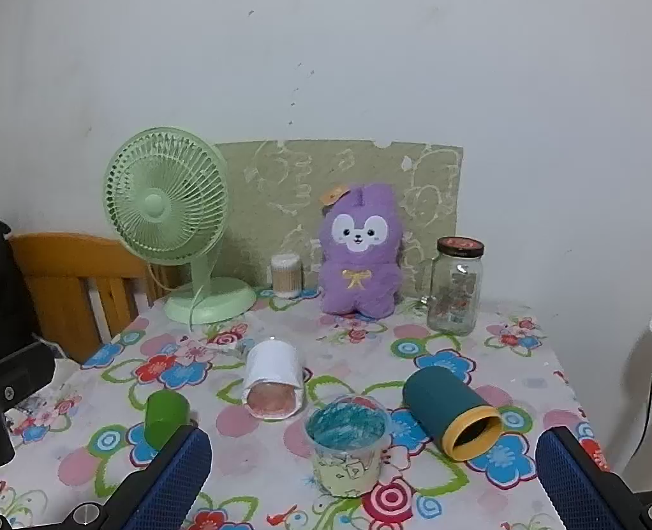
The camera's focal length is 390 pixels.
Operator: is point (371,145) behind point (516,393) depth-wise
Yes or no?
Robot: Yes
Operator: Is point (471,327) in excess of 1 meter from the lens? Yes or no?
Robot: No
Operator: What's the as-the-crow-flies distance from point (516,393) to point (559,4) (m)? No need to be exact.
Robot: 0.68 meters
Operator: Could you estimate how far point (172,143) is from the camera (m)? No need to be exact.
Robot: 0.52 meters
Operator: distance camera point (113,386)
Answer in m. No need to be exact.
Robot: 0.47 meters
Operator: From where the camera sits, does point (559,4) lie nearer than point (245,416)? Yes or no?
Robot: No
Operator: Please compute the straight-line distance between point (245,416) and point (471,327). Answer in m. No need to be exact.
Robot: 0.37 meters
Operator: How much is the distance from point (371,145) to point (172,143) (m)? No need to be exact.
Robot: 0.33 meters
